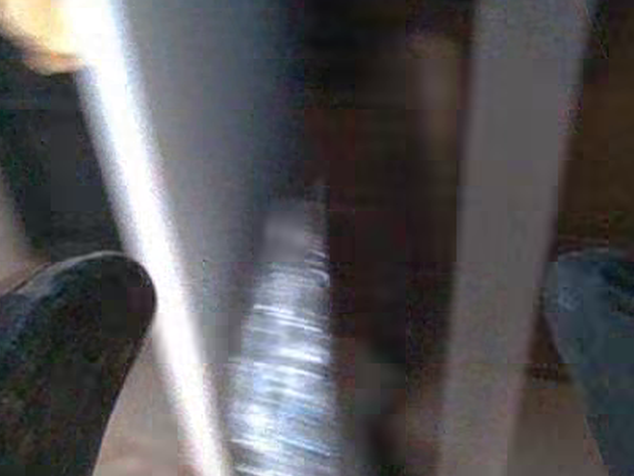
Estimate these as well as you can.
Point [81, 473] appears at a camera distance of 7.8 centimetres.
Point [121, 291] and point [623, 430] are 6.8 centimetres apart.
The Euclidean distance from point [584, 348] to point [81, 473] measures 6.9 centimetres.
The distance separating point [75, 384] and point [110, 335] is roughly 1.1 centimetres.
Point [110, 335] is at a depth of 8.4 centimetres.
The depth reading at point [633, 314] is 7.7 centimetres.
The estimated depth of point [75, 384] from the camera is 7.3 centimetres.
